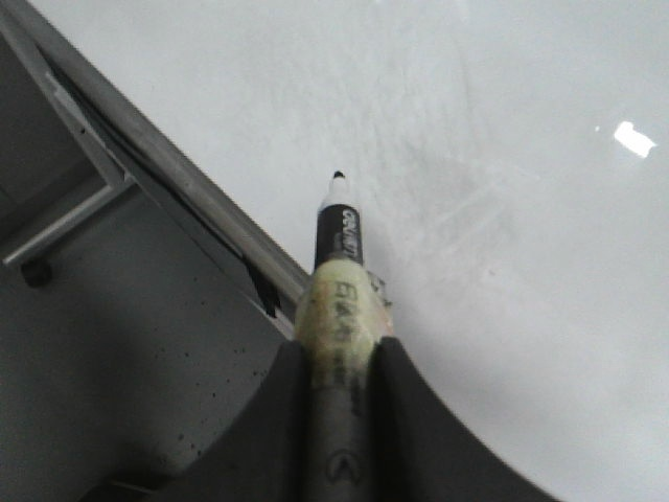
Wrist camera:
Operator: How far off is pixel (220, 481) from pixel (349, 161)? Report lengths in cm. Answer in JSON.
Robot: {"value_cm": 20.5}
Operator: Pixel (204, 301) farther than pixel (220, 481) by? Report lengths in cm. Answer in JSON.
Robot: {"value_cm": 113.5}
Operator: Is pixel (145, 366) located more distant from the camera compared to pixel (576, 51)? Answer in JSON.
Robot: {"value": true}
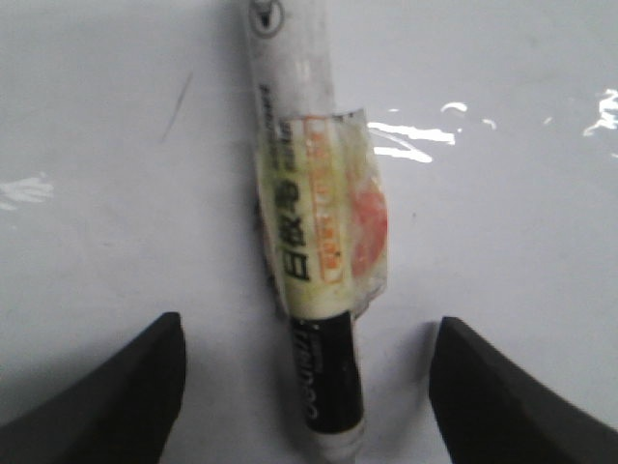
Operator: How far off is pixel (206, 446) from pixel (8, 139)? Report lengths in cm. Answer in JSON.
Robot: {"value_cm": 9.0}
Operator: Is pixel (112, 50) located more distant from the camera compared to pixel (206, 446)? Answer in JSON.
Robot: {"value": false}
